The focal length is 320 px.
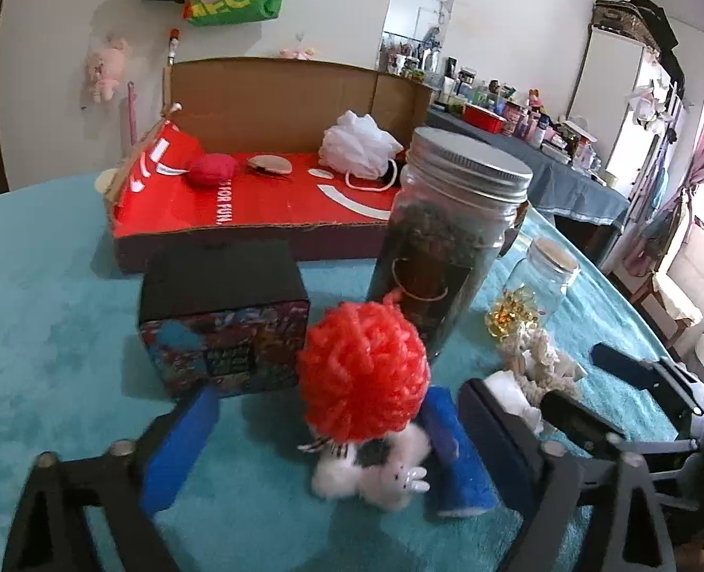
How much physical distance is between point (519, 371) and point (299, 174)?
315 millimetres

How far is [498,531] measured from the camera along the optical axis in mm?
113

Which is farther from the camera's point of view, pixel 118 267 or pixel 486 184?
pixel 118 267

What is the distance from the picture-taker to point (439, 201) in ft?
0.40

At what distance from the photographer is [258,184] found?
0.33 m

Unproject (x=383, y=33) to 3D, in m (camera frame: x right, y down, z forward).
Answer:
(0.156, -1.125, 1.082)

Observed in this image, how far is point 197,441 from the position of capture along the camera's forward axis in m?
0.08

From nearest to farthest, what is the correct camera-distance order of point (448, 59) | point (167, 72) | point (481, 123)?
1. point (167, 72)
2. point (481, 123)
3. point (448, 59)

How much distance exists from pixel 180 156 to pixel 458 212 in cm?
32.6

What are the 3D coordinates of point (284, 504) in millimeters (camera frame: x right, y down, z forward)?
(-28, 96, 113)

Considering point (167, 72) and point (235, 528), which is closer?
point (235, 528)

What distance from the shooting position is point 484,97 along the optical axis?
1.19 meters

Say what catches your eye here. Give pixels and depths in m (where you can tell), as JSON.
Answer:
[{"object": "open cardboard box", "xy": [284, 89], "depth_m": 0.360}, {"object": "silver screw lid", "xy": [475, 161], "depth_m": 0.107}, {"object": "small white plush toy", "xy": [374, 474], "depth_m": 0.120}, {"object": "bright orange yarn pompom", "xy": [363, 364], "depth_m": 0.101}, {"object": "dark red yarn ball", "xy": [211, 171], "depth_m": 0.287}, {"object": "white mesh bath pouf", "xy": [359, 143]}]

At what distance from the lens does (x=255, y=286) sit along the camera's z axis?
0.392 ft

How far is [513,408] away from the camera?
0.501 ft

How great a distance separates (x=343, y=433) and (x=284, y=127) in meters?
0.41

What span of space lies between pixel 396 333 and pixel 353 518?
0.289 feet

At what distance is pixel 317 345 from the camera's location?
109 millimetres
